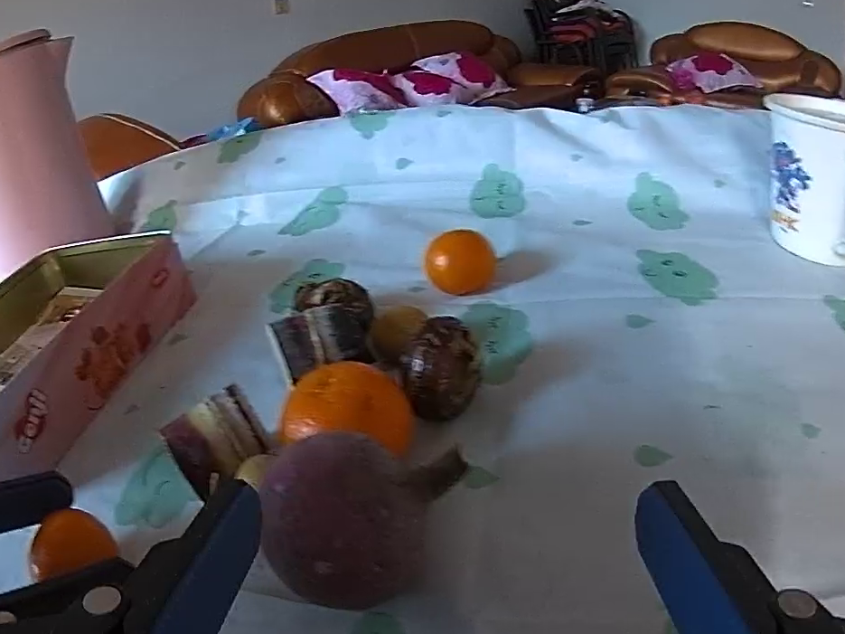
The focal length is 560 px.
Real dimensions only: which is smaller, the dark wrinkled fruit at (441, 355) or the white mug?

the dark wrinkled fruit

Assuming the pink kettle stays put, should the larger orange at (341, 397) be carried down or up in the picture to reach it?

up

The pink kettle stays put while the larger orange at (341, 397) is moved to it. Is that move closer to the camera or farther from the camera?

farther

What vertical direction in the picture is the larger orange at (341, 397) from the white mug, up or down?

down

The pink kettle is the target. Which way does the white mug have to move in the image to reach it, right or left?

left

